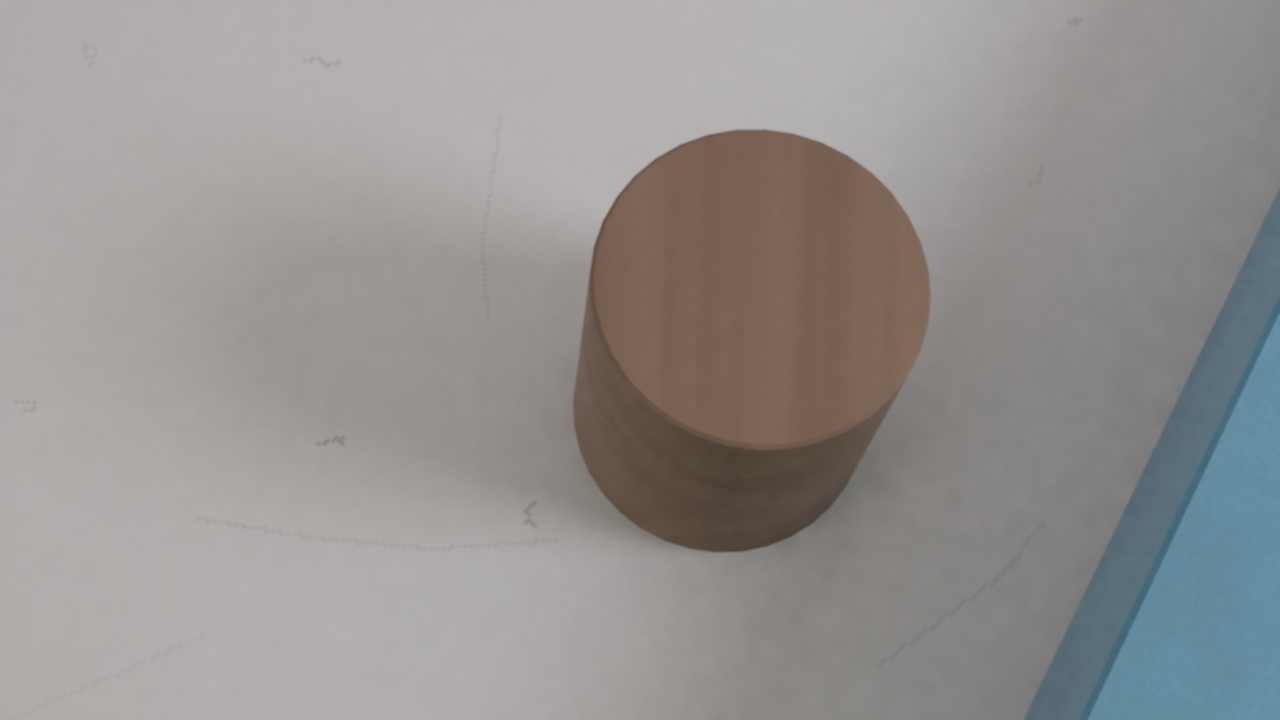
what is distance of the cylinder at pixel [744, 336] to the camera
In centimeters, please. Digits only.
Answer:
28.1
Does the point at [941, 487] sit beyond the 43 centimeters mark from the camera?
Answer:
No.
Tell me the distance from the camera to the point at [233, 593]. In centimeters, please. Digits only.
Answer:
31.9
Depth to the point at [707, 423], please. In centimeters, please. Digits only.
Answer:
27.7
